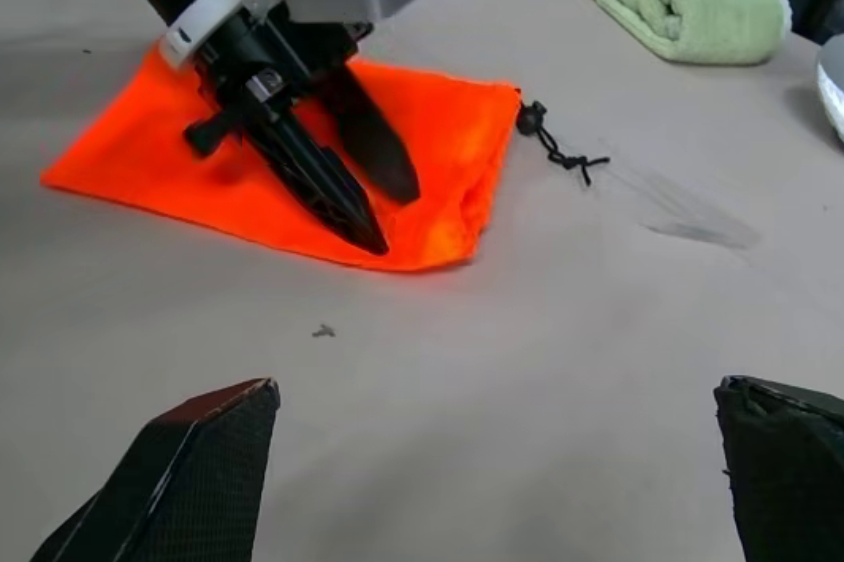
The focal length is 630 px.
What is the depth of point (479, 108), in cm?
32.4
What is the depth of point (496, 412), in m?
0.23
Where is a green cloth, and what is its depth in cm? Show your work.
Pixel: (707, 13)
Edges: (608, 13), (790, 13)
Apparent span = 790 - 608 = 182 px
True span ≈ 14.1 cm
Distance = focal length * true span / apparent span = 630 * 14.1 / 182 = 48.8 cm
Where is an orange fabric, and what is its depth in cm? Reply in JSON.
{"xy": [133, 159], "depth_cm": 29.1}
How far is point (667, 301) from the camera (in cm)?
29.3
